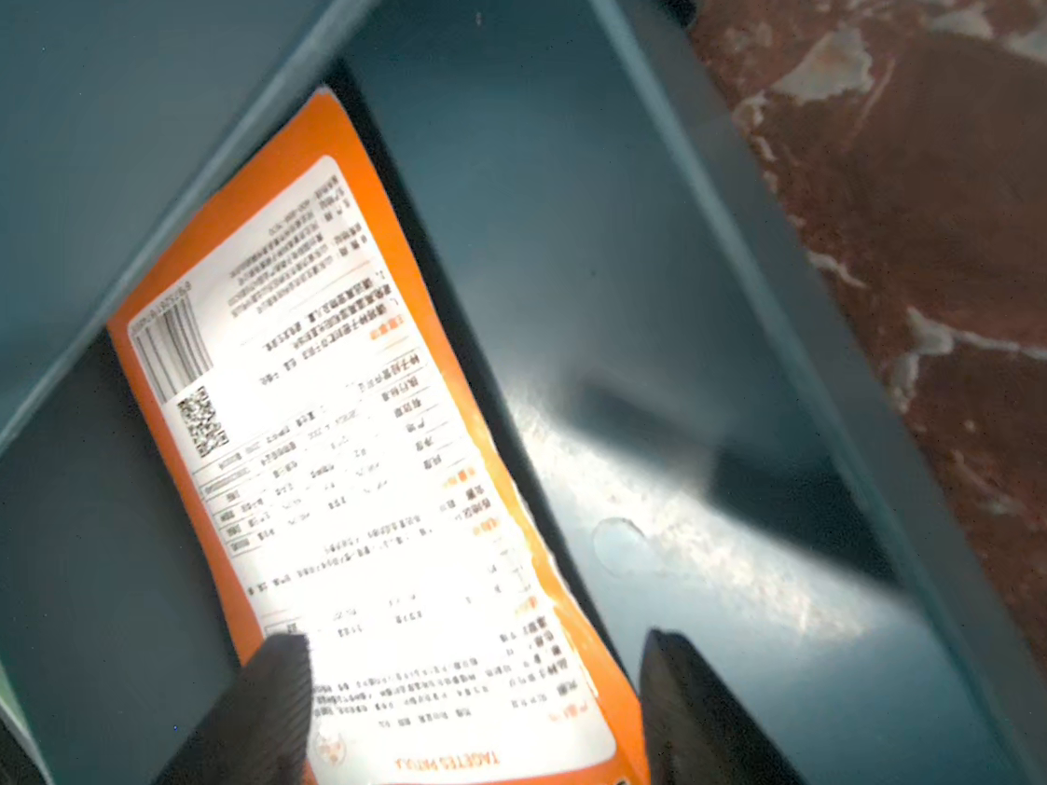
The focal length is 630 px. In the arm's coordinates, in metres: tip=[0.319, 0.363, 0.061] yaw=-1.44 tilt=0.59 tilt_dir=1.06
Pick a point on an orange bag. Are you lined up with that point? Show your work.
Orange bag: at (365, 530)
Going straight down, the gripper lands at: (568, 546)
Error right in the picture ≈ -0.049 m
Error up in the picture ≈ -0.006 m (measured in the arm's xy plane; from this camera angle, the point appears above the landing spot)
Picture right, in the arm's axes = (cos(yaw), sin(yaw)) = (cos(-1.44), sin(-1.44)) = (0.130, -0.991)
Picture up, in the arm's axes = (-sin(yaw), cos(yaw)) = (0.991, 0.130)
Move = error right × picture right + error up × picture up = -0.049 × (0.130, -0.991) + (-0.006) × (0.991, 0.130) = (-0.012, 0.048) m
Goal = tip + move = (0.319, 0.363) + (-0.012, 0.048) = (0.307, 0.411) m
Distance to move = √((-0.012)² + 0.048²) = 0.049 m
Lined up (within 0.02 m)? 0.049 ≥ 0.02, so no
